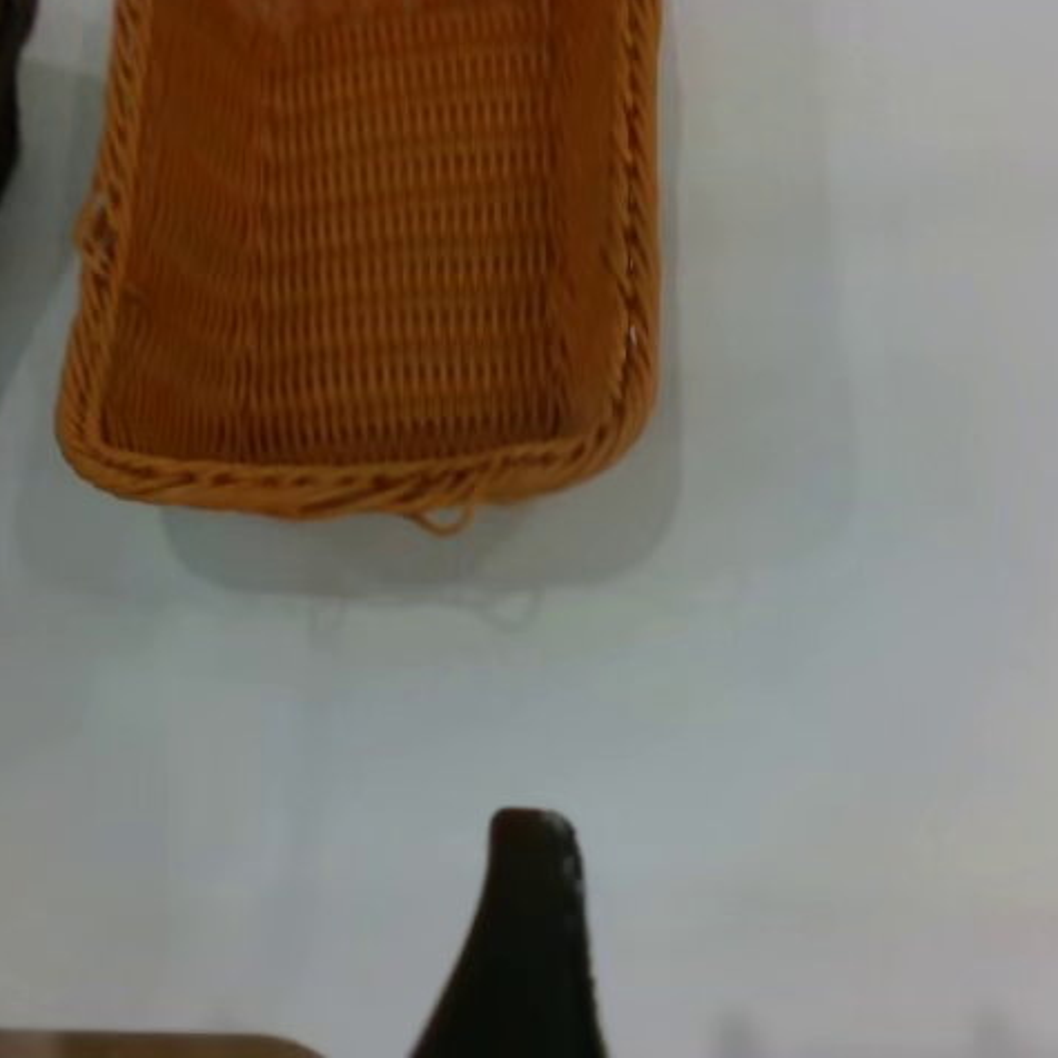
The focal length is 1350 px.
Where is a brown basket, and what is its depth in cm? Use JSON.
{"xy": [370, 237], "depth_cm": 54.4}
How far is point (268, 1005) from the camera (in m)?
0.453
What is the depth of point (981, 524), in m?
0.460
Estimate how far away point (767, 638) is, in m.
0.460
